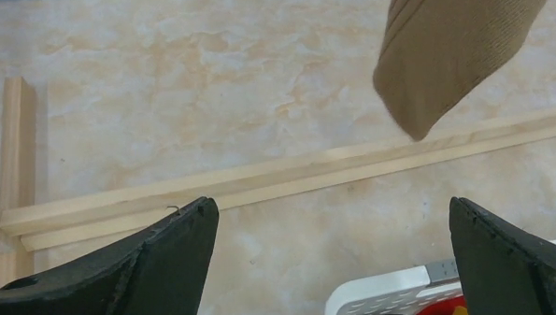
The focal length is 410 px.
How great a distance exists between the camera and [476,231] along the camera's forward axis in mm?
114

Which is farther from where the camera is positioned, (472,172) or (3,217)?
(472,172)

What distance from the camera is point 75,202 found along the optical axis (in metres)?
0.28

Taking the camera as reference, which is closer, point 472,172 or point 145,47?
point 472,172

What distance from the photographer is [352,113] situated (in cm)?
37.9

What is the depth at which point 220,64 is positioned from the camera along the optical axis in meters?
0.40

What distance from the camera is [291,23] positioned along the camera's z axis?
43.1cm

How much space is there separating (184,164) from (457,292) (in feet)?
0.76

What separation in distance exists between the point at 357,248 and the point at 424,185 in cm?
8.7

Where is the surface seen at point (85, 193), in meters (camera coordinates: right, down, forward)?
(-0.145, 0.027, 0.329)

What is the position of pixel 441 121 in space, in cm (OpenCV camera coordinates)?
(16.0, -3.5, 37.8)

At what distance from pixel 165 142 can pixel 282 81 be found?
12.2cm

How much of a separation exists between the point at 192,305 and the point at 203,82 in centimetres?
28.6

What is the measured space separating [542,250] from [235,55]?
35.6 cm

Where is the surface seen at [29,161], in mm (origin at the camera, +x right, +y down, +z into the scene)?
(-187, 3, 332)

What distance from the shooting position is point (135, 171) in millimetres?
340

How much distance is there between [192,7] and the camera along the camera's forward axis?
1.421 ft

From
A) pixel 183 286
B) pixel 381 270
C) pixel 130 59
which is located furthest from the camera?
pixel 130 59

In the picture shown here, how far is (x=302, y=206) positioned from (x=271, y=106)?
0.335ft

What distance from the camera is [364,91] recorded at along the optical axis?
0.39 m

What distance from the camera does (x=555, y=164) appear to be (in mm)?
361

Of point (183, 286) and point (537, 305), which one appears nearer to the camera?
point (537, 305)

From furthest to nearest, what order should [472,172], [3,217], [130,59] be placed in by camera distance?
[130,59]
[472,172]
[3,217]
